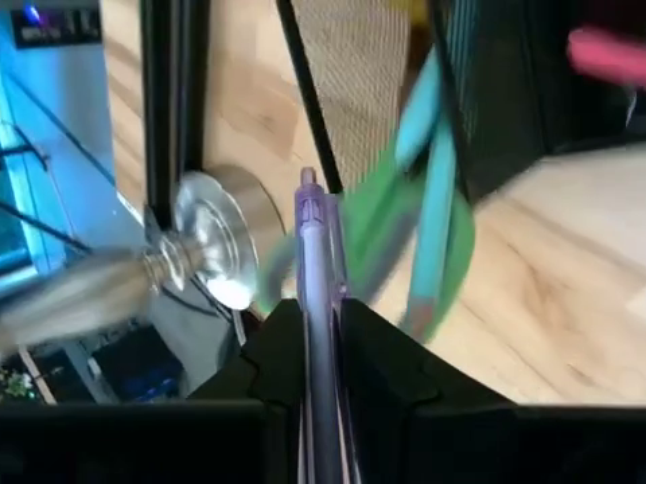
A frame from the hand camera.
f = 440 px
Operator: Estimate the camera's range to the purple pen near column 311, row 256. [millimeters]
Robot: 114
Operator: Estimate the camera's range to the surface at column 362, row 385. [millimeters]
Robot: 82
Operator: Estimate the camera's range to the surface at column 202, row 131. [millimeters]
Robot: 394
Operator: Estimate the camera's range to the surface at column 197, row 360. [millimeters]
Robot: 2978
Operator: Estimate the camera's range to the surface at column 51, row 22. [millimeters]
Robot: 1863
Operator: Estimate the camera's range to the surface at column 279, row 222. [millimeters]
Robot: 359
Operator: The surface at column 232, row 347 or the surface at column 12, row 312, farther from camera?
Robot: surface at column 232, row 347
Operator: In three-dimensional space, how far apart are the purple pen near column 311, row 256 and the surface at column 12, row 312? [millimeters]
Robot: 263
